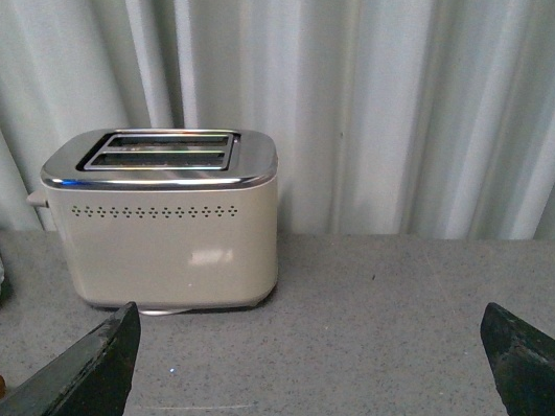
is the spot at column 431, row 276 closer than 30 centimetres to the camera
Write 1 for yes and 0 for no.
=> 0
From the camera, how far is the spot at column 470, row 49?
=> Looks like 55.6 centimetres.
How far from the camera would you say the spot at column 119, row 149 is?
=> About 46.9 centimetres from the camera.
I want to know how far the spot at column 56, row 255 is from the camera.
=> I'd estimate 59.8 centimetres.
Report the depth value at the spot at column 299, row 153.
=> That's 60.9 centimetres.
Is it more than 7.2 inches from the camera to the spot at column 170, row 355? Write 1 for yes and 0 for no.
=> 1
